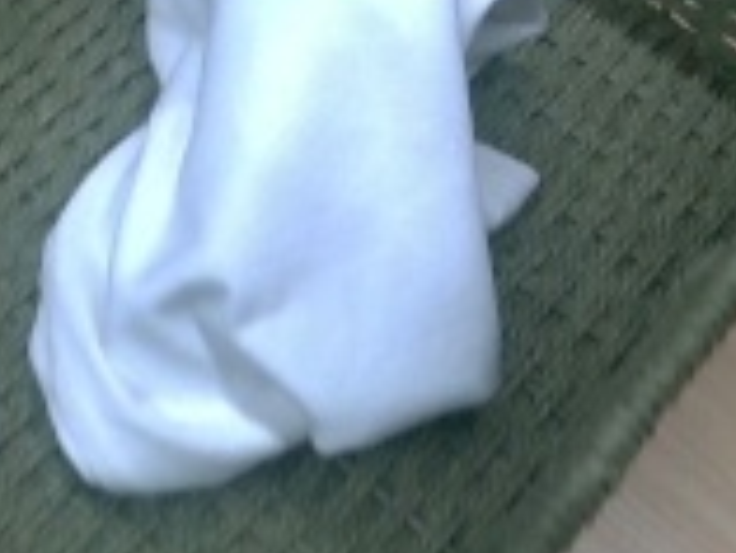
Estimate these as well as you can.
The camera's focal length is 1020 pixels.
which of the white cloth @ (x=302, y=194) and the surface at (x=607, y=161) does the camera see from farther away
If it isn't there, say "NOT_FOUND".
the surface at (x=607, y=161)
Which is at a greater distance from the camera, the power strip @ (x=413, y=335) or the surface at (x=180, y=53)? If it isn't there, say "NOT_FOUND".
NOT_FOUND
